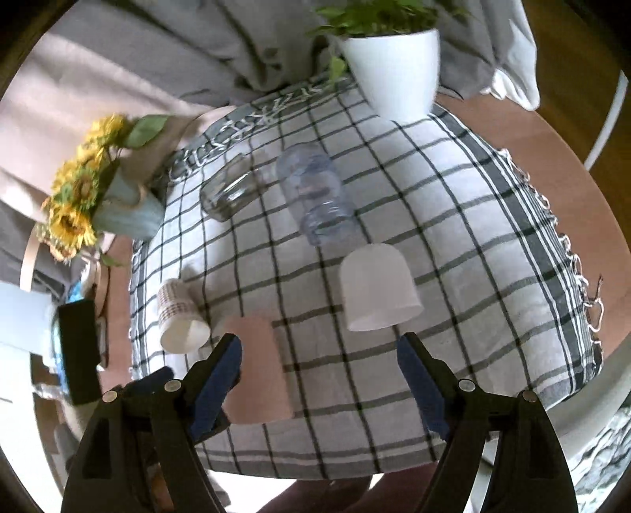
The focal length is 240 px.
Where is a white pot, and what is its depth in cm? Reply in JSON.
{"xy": [395, 70], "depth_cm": 21.3}
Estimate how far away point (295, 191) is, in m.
0.242
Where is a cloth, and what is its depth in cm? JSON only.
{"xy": [489, 262], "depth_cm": 20.8}
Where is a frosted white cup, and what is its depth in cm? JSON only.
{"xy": [379, 294], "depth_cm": 18.5}
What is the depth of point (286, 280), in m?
0.284
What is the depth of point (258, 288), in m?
0.294
